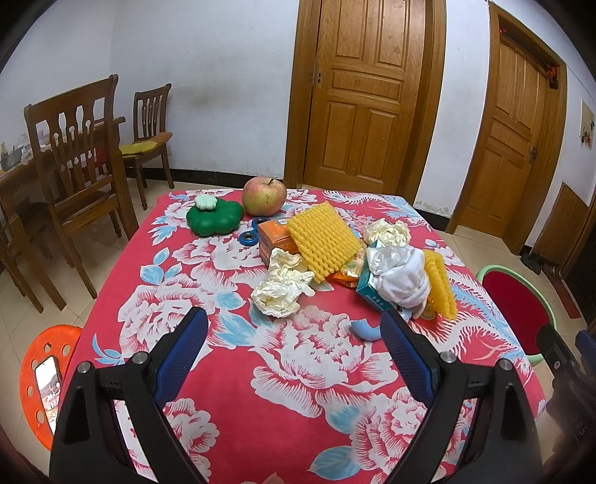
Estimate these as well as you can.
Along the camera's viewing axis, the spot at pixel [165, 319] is 0.209 m out.
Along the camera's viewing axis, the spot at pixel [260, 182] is 0.355 m out.
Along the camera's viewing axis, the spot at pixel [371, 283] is 0.224 m out.
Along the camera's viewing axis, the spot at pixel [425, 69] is 1.029 m out.
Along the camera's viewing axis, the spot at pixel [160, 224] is 0.351 m out.
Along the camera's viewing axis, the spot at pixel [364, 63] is 1.212 m out.
